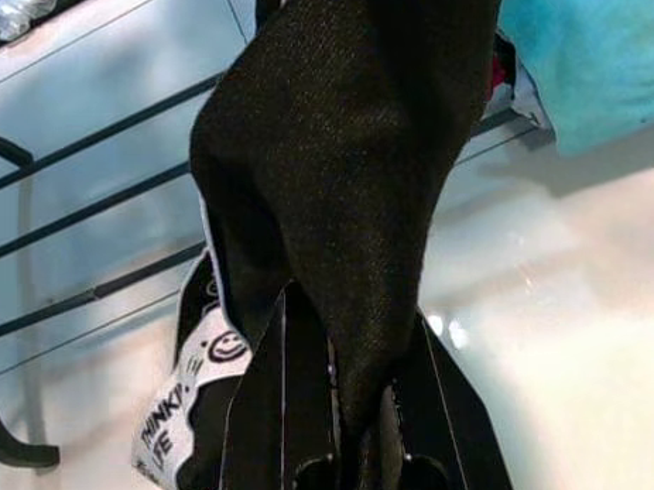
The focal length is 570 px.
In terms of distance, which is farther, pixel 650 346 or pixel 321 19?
pixel 650 346

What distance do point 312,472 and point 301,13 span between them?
0.222 ft

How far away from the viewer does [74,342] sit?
29.01 inches

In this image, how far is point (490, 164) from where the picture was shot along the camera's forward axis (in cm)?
68.4

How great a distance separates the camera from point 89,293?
73.1 cm

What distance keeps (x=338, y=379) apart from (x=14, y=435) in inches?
31.04

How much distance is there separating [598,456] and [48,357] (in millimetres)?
653

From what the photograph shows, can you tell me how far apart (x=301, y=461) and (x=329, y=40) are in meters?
0.06

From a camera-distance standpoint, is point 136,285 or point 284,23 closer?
point 284,23

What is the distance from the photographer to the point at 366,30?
88mm

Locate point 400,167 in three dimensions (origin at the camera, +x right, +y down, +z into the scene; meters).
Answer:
(0.011, -0.011, 0.082)

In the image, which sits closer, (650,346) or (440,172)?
(440,172)

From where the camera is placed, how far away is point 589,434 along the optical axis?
59.7 centimetres

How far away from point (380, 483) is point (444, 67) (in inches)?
2.49

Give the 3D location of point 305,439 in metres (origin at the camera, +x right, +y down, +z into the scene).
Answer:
(-0.003, 0.023, 0.068)

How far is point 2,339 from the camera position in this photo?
75.9 cm

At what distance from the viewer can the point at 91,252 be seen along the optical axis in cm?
76.3

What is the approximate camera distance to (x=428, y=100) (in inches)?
3.50

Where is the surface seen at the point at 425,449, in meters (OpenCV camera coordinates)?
(0.011, 0.024, 0.068)

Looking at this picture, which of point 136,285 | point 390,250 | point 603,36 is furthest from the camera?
point 136,285

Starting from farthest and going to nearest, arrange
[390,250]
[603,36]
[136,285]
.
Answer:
[136,285]
[603,36]
[390,250]

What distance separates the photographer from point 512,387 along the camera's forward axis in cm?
62.2

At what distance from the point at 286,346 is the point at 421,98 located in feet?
0.14
